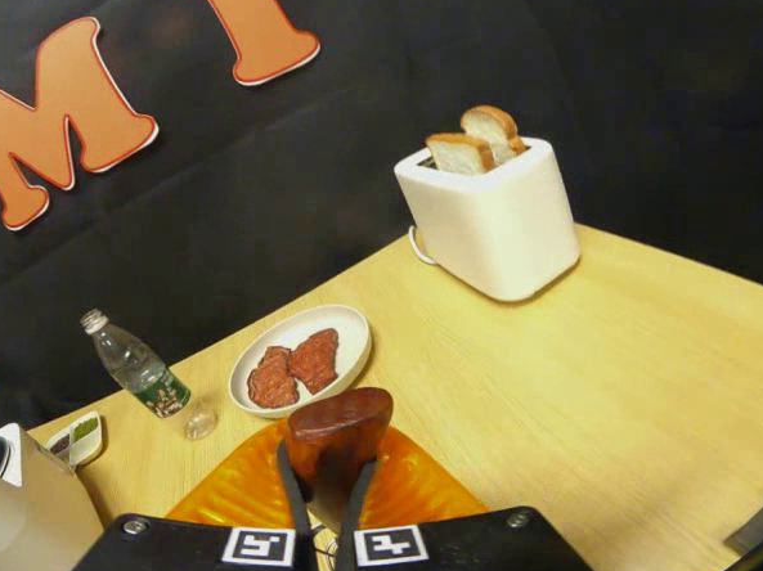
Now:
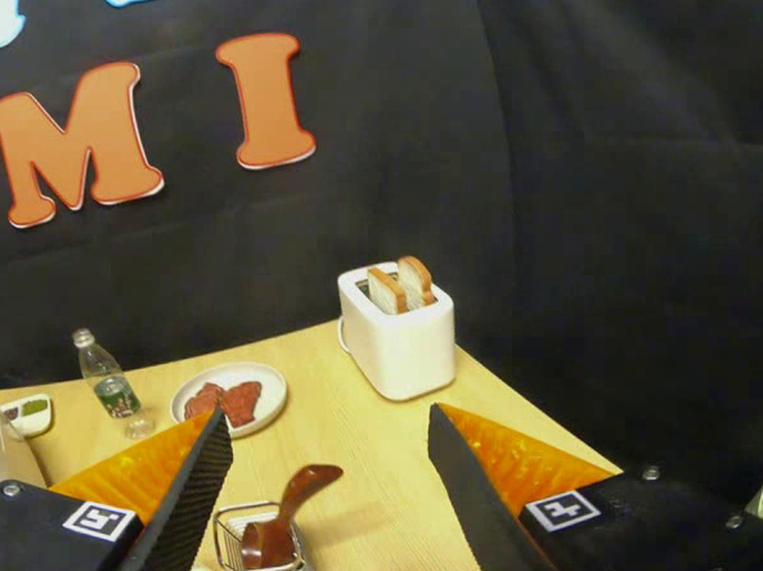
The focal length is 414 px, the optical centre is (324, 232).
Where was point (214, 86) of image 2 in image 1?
[185, 12]
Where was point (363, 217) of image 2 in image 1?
[399, 108]
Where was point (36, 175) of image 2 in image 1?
[18, 165]
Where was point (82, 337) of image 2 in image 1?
[93, 321]
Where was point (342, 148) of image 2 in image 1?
[350, 40]
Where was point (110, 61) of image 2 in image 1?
[63, 23]
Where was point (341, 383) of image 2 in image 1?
[436, 302]
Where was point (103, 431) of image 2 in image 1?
[158, 437]
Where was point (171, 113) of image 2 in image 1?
[146, 52]
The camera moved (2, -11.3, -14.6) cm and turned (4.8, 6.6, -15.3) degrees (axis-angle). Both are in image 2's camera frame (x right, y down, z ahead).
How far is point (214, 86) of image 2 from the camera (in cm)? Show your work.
Match in image 1: (185, 12)
Lens distortion: too large to triangulate
Estimated depth ≈ 75.5 cm
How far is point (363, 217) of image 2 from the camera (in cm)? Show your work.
Match in image 1: (399, 108)
Lens distortion: too large to triangulate
Estimated depth ≈ 91.2 cm
